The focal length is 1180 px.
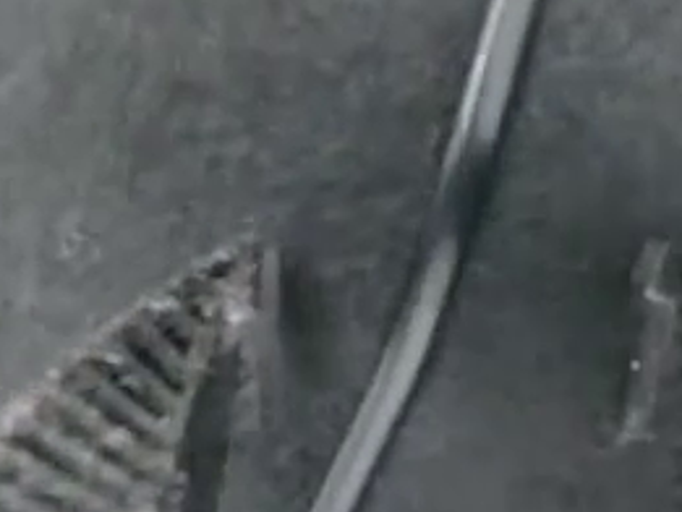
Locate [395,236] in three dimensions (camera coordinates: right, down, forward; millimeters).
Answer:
(6, -2, 120)

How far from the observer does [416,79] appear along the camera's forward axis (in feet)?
0.368

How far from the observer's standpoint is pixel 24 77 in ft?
0.382

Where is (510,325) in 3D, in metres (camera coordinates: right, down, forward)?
(0.017, 0.007, 0.123)

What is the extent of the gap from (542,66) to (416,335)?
1.25 inches

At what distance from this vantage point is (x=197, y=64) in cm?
11.4

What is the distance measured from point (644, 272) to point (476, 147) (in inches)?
0.79

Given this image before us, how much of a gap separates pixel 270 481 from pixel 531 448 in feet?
0.095

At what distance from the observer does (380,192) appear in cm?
11.8

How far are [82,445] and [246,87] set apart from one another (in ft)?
0.122

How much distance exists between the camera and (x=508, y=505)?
0.133m

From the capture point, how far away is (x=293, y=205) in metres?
0.119

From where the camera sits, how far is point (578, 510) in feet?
0.434

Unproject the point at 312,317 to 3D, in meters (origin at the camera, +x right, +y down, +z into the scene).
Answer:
(-0.003, 0.006, 0.125)

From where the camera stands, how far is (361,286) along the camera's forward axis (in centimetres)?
12.3

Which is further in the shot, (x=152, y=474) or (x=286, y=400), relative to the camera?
(x=286, y=400)

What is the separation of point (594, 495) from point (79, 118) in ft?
0.222

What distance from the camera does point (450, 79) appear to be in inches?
4.40

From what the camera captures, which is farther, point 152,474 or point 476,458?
point 476,458
